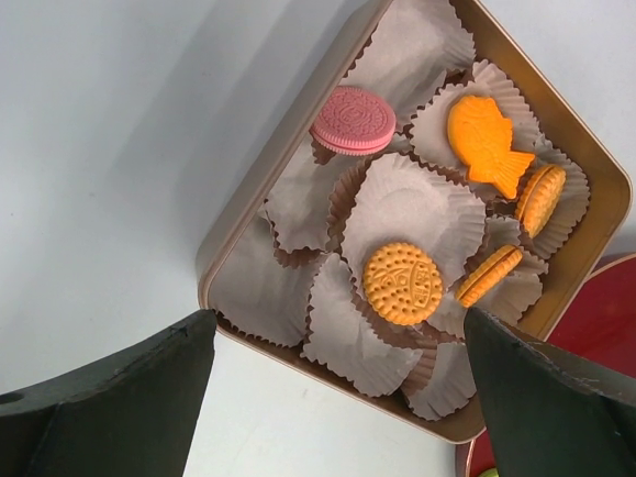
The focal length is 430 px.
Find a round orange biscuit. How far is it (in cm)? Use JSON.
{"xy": [402, 283], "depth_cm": 24.5}
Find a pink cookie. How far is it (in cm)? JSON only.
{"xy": [356, 123], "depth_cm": 20.9}
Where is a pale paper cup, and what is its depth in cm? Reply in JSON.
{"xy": [344, 343], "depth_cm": 24.6}
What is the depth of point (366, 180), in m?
0.23
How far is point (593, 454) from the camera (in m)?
0.07
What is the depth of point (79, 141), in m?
0.20
